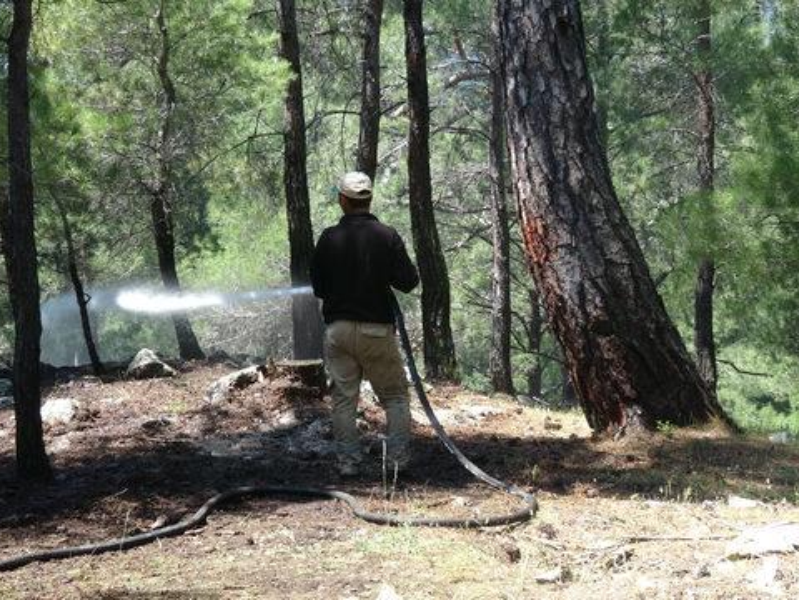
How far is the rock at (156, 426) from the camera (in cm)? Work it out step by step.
Edge pixels: (140, 426), (173, 424)
Actual span ≈ 28.7 cm
Span in pixels = sqrt((173 - 140)^2 + (426 - 424)^2) = 33 px
Focal length ≈ 1030 px
Depth = focal length * actual span / span in pixels = 1030 * 28.7 / 33 = 895.8 cm
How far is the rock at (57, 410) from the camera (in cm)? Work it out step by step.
Edge pixels: (40, 411), (78, 411)
Actual span ≈ 36.0 cm
Span in pixels = 78 - 40 = 38 px
Depth = focal length * actual span / span in pixels = 1030 * 36.0 / 38 = 975.8 cm
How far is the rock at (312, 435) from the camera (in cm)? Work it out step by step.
Edge pixels: (287, 439), (332, 439)
Actual span ≈ 34.8 cm
Span in pixels = 332 - 287 = 45 px
Depth = focal length * actual span / span in pixels = 1030 * 34.8 / 45 = 796.5 cm
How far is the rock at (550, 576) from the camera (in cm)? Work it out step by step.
Edge pixels: (535, 580), (571, 572)
Actual span ≈ 14.5 cm
Span in pixels = sqrt((571 - 535)^2 + (580 - 572)^2) = 37 px
Depth = focal length * actual span / span in pixels = 1030 * 14.5 / 37 = 403.6 cm
